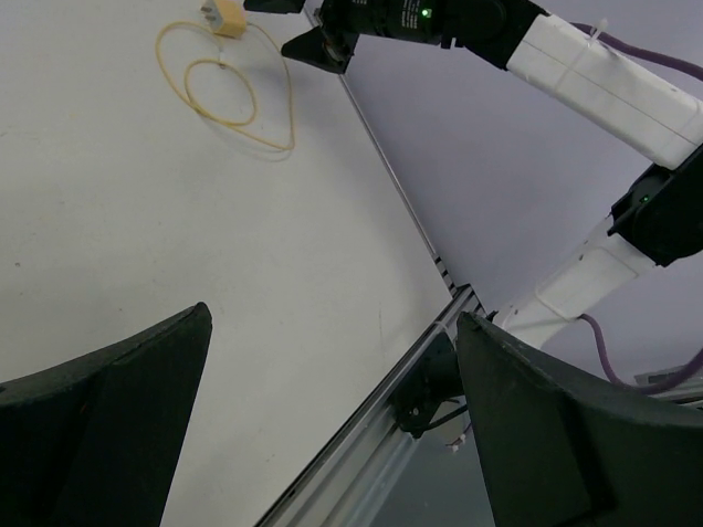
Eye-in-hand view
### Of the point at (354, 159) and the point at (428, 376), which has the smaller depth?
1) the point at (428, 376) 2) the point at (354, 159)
1)

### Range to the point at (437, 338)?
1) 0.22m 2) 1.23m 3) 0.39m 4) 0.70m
4)

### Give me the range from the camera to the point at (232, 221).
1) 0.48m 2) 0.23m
1)

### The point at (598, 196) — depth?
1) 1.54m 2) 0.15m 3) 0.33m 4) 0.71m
4)

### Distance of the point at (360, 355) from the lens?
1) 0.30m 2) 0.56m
2)

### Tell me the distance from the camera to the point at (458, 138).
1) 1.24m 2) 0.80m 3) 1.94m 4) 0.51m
2)

